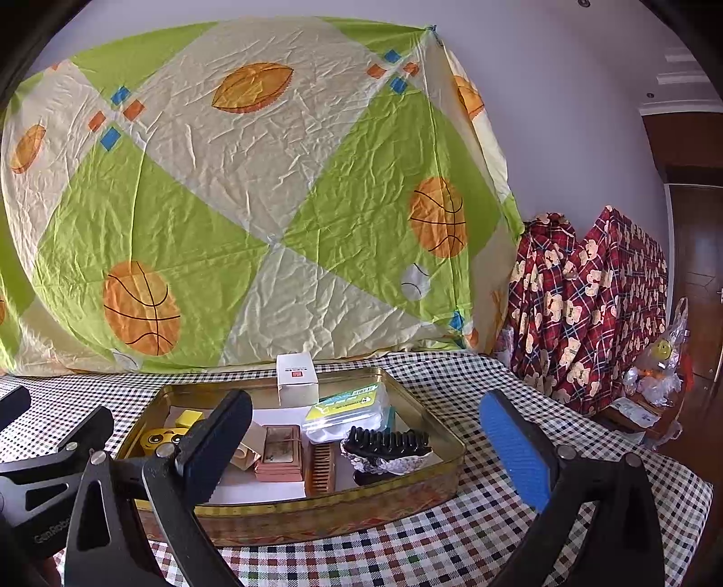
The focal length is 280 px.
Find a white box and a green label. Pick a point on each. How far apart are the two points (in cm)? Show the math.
White box: pixel (297, 379), depth ~ 26.8 cm
Green label: pixel (360, 398), depth ~ 24.6 cm
Offset in the image plane ~ 6.4 cm
Depth offset = 26.8 - 24.6 = 2.2 cm
Straight-line distance = sqrt(offset in the image plane**2 + depth offset**2) = sqrt(6.4**2 + 2.2**2) = 6.8 cm
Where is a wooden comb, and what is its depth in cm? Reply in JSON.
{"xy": [320, 480], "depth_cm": 19.7}
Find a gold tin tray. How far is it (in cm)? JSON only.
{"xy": [350, 510], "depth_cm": 15.3}
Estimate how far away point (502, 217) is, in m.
0.60
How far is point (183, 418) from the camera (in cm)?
23.8
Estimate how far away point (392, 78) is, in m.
0.42
